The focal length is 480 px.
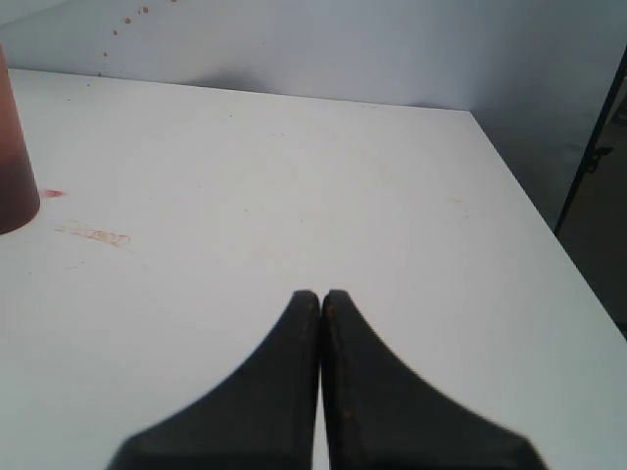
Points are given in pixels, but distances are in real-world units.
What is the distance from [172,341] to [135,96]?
1.418ft

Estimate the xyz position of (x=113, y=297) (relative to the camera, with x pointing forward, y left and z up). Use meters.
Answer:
(0.350, 0.144, -0.059)

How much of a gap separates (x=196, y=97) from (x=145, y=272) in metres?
0.360

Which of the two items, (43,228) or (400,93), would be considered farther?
(400,93)

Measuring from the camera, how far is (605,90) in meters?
0.682

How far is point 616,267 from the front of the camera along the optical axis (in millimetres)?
1495

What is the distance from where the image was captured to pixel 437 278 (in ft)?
1.319

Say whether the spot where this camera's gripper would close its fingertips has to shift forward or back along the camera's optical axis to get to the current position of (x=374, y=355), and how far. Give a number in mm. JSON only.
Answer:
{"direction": "back", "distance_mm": 36}

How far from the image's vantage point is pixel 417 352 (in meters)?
0.335

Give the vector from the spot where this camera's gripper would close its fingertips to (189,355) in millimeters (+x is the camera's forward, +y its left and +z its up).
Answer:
(194, 81, -57)

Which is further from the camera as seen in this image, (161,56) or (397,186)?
(161,56)

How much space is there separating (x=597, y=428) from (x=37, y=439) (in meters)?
0.323

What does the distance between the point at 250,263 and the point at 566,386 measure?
0.242 meters

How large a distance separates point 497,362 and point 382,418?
30.5 cm

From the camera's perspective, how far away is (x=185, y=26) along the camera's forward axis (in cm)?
65.8

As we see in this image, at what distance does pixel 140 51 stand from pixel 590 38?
0.610m

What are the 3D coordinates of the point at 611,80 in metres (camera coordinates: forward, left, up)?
(0.674, -0.414, 0.186)

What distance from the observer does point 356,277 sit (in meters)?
0.392

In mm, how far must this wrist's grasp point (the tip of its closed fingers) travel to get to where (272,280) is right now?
263

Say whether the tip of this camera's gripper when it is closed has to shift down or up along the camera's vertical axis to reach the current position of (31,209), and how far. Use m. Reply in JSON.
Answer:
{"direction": "up", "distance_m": 0.039}

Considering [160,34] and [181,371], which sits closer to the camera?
[181,371]

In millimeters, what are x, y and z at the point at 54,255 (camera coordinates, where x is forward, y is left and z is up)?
(381, 202, -31)

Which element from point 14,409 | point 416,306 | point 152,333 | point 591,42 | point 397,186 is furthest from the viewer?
point 591,42

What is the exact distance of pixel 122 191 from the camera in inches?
18.23

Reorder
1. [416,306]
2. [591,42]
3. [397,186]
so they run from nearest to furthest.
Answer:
[416,306] < [397,186] < [591,42]

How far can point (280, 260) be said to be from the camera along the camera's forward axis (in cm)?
40.1

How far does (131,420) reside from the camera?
27.4cm
